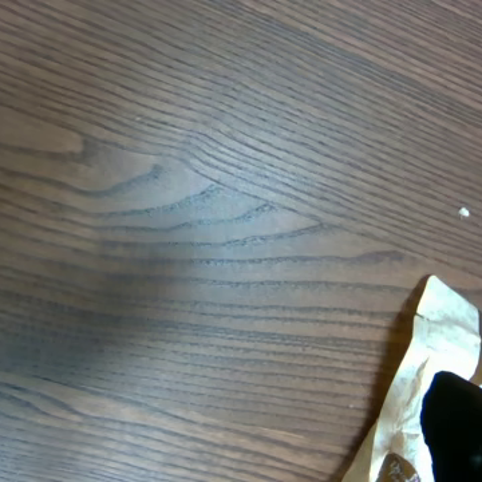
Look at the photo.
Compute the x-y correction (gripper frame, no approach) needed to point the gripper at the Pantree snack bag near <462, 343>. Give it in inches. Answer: Right by 6.5 in, down by 3.9 in
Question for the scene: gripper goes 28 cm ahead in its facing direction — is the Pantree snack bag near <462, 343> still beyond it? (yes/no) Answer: No
